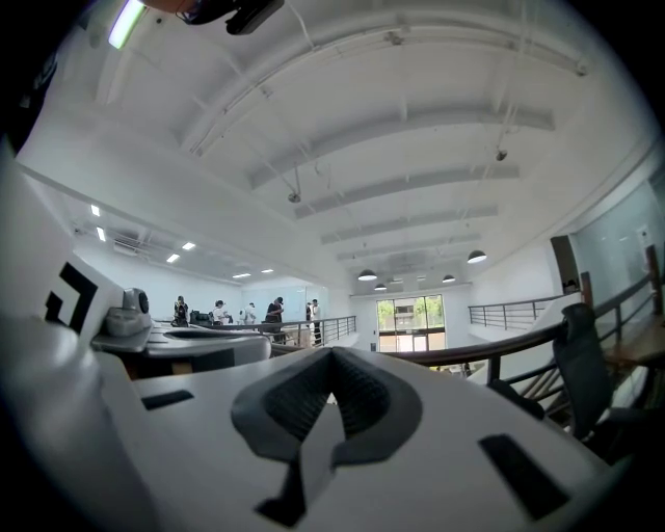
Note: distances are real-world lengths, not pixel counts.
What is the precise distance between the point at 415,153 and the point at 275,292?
609.4cm

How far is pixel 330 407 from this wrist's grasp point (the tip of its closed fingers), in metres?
0.89

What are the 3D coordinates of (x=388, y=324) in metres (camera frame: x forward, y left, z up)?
(6.841, -2.575, -2.478)

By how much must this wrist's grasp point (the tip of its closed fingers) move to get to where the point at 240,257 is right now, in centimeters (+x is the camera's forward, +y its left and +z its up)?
(254.0, 167.3, 30.8)

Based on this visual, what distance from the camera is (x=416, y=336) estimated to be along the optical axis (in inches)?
254.27

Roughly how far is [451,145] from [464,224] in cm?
307.6

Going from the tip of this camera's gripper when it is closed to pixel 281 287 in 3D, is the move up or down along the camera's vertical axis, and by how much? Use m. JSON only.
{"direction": "down", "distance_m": 0.590}

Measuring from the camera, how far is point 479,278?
5.13m

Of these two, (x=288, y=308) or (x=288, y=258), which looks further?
(x=288, y=308)

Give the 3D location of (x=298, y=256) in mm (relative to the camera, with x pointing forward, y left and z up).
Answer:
(4266, 923, 410)

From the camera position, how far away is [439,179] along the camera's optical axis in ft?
9.20

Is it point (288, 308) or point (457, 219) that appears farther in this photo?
point (288, 308)

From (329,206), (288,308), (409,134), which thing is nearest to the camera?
(409,134)

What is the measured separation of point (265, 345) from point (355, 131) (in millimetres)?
2886

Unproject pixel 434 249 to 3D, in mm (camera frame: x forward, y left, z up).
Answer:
(5784, -4214, 870)

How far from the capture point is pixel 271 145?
2110 millimetres

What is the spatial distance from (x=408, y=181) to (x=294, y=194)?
259.1 cm

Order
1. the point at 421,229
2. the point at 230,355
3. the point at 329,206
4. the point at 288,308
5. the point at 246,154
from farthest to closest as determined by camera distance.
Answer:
the point at 288,308 → the point at 421,229 → the point at 329,206 → the point at 246,154 → the point at 230,355

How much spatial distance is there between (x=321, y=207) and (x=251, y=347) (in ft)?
13.32

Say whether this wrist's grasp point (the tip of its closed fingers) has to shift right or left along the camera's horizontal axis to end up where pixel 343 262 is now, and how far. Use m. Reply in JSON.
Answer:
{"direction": "right", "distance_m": 0.494}

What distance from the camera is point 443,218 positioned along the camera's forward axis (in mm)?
4074

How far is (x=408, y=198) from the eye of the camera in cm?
360.4

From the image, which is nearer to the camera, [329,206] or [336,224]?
[329,206]

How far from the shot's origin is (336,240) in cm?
530.1

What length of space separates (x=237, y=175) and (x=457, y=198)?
524.8cm

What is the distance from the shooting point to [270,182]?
9.073 feet

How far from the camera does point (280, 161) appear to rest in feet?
8.01
